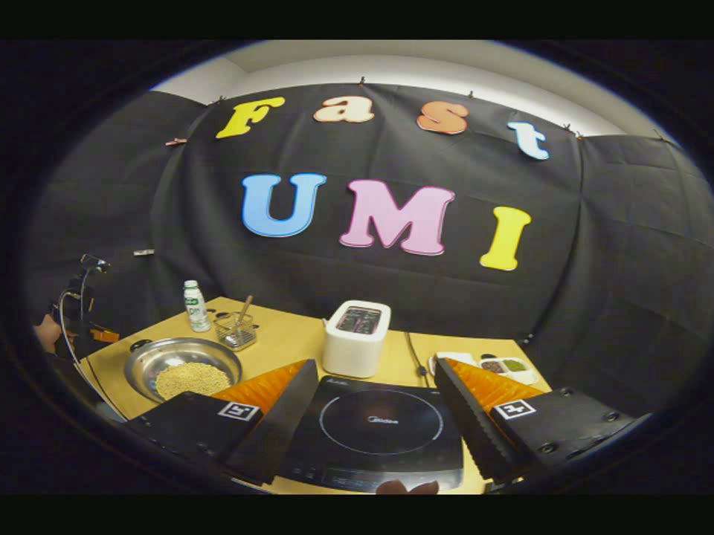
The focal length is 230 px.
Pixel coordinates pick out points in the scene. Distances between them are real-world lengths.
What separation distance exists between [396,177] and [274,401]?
0.780 metres

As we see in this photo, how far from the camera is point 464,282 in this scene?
748mm

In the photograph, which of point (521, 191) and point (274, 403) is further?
point (521, 191)

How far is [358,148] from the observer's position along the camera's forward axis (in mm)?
711

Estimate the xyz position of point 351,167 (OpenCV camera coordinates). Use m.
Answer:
(-0.027, -0.410, 0.733)

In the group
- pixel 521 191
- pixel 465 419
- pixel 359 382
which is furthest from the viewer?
pixel 521 191

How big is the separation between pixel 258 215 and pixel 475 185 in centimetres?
84.0

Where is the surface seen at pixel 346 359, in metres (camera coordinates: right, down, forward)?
(-0.024, 0.204, 0.410)

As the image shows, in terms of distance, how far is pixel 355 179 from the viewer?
29.20 inches

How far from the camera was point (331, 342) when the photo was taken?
41.2 cm

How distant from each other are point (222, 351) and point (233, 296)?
609 mm

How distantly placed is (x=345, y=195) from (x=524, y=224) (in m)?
0.679

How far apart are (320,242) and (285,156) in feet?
1.461

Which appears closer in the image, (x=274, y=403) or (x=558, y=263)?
(x=274, y=403)

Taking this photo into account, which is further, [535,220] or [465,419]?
[535,220]

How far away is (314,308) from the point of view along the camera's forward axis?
2.922 feet

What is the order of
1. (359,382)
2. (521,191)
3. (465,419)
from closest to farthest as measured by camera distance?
1. (465,419)
2. (359,382)
3. (521,191)

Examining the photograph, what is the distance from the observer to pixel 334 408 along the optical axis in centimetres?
32.1

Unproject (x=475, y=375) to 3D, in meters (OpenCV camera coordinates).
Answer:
(0.066, 0.069, 0.100)

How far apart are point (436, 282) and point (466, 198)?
0.366 metres

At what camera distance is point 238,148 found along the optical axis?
71.0cm

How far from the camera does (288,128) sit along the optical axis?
0.741m

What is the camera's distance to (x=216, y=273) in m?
0.882
